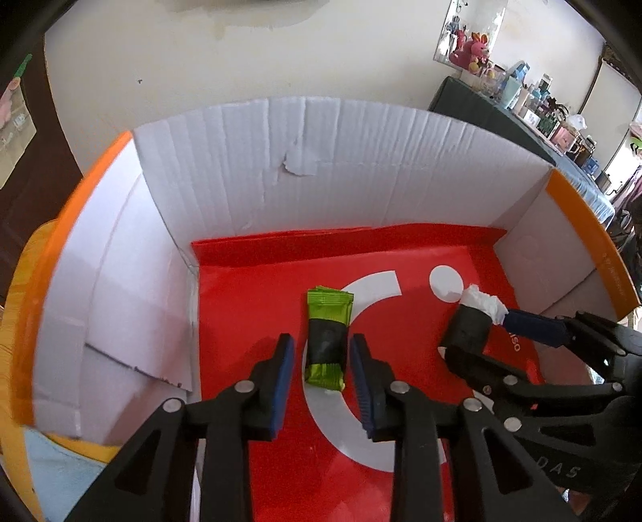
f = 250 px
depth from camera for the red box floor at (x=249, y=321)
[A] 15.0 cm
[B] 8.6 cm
A
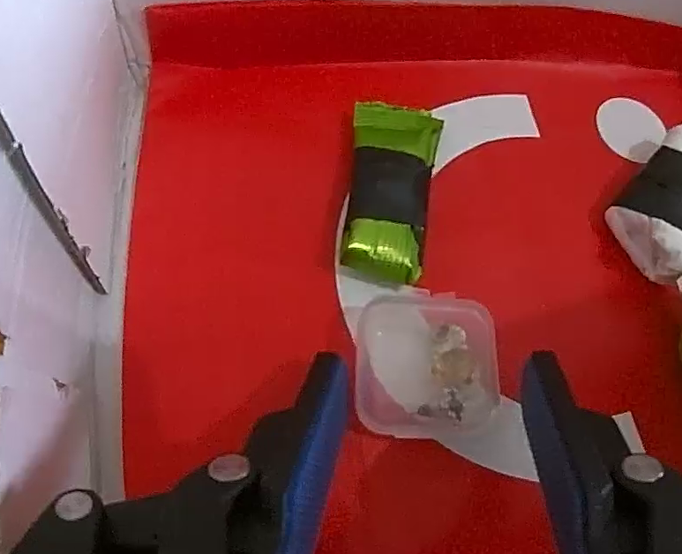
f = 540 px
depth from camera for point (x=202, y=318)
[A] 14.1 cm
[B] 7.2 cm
A
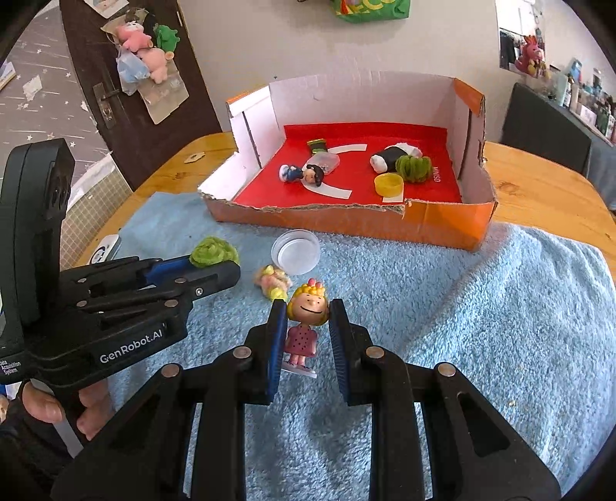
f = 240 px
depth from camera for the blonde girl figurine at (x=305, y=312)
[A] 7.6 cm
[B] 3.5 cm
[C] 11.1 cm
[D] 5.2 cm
C
